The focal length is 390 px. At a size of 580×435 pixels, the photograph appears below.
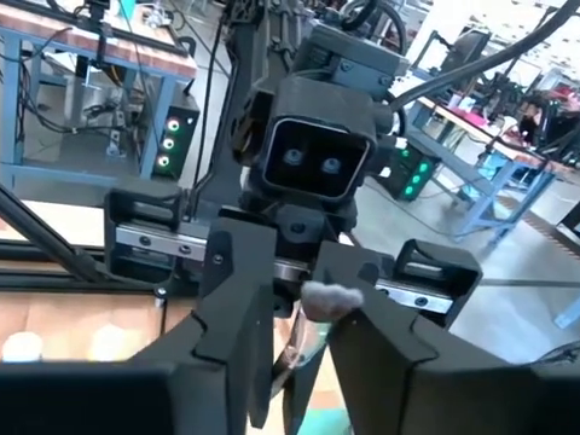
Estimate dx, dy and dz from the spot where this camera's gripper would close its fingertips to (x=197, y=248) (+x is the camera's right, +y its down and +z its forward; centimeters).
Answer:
(-4.7, -0.3, 8.0)

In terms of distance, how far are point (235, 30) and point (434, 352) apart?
18.87 inches

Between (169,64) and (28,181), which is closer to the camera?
(169,64)

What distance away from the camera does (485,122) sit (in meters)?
3.385

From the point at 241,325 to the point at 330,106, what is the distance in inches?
5.20

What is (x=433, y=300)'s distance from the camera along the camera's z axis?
199mm

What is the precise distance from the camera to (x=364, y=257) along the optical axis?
17.6 centimetres

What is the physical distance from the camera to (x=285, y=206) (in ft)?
0.646

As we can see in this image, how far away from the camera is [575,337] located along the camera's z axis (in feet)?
9.160

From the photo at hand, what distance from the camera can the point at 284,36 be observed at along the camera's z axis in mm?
384

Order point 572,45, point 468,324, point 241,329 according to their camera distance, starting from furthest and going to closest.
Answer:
point 572,45, point 468,324, point 241,329

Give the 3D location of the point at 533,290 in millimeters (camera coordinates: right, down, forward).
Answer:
(1865, 562, 3170)

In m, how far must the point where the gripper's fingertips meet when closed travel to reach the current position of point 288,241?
0.091

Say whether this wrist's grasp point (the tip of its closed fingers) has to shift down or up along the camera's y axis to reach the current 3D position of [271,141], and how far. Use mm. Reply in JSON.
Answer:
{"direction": "up", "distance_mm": 53}

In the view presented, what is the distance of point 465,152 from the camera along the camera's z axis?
3757 mm

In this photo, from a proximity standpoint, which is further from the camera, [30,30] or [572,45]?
[572,45]

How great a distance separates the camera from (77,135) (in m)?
2.064

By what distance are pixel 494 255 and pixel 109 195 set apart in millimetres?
3751

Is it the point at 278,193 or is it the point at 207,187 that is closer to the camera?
the point at 278,193

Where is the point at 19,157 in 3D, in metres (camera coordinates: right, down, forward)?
(-1.134, -0.252, 1.549)

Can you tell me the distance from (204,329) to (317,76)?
7.64 inches

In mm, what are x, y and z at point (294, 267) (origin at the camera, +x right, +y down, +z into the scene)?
(2, 25, 196)

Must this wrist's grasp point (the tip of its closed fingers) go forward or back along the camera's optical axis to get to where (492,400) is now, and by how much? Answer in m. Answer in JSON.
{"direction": "back", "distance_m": 0.065}

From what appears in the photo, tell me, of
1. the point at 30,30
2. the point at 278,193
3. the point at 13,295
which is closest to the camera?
the point at 278,193

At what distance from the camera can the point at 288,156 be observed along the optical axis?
0.186 meters

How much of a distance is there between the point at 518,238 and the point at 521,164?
1207 millimetres

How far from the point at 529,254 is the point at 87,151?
12.546 feet
